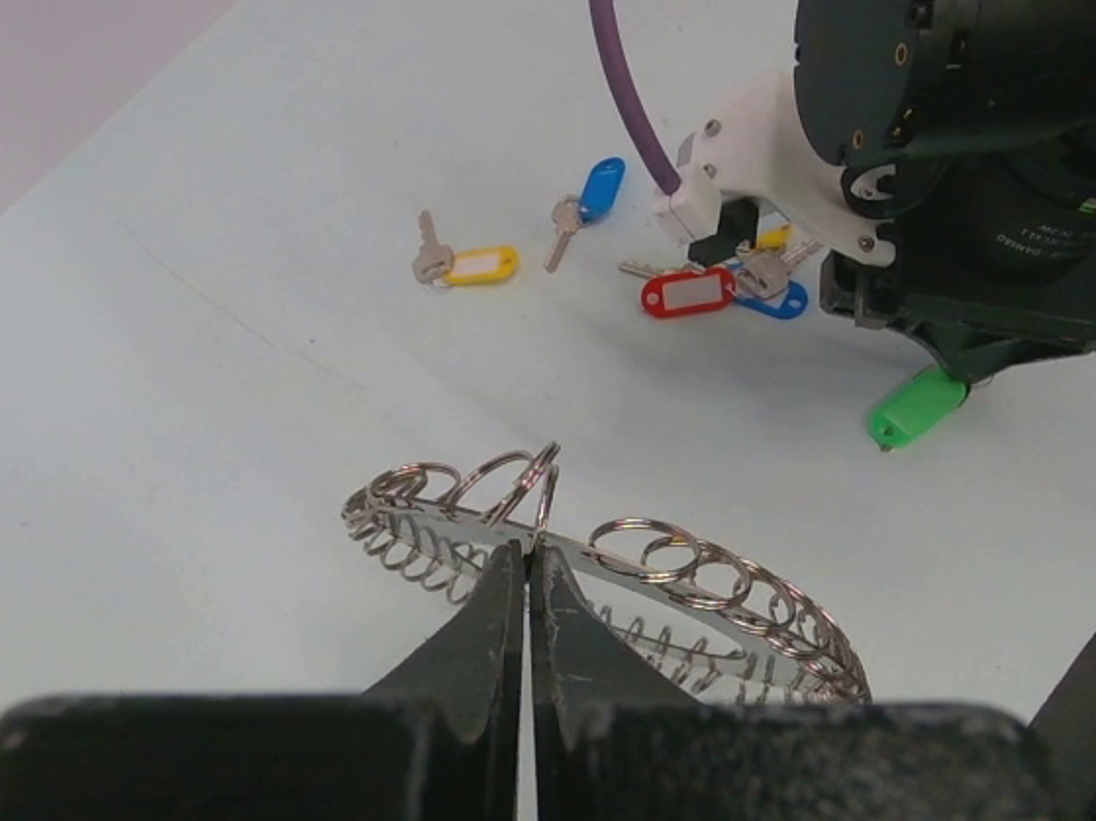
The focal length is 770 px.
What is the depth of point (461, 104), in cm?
50.0
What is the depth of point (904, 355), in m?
0.37
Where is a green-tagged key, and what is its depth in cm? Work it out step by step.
Location: (932, 396)
Endpoints: (902, 389), (932, 427)
Span in pixels = sqrt((932 - 902)^2 + (427 - 389)^2) = 48 px
True span: about 2.2 cm
Distance from the camera = focal length * true span / span in pixels = 770 * 2.2 / 48 = 35.3 cm
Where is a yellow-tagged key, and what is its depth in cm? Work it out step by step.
Location: (487, 265)
Endpoints: (450, 270), (518, 261)
Span in pixels = sqrt((518 - 450)^2 + (270 - 261)^2) = 69 px
True span: about 4.1 cm
Distance from the camera = focal length * true span / span in pixels = 770 * 4.1 / 69 = 45.8 cm
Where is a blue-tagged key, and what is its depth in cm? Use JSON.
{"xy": [600, 191], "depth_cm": 43.5}
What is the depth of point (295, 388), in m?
0.44
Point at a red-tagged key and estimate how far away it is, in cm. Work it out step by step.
Location: (679, 294)
Endpoints: (641, 301), (736, 285)
Span in pixels = sqrt((736 - 641)^2 + (301 - 285)^2) = 96 px
True span: about 4.9 cm
Distance from the camera = focal length * true span / span in pixels = 770 * 4.9 / 96 = 39.3 cm
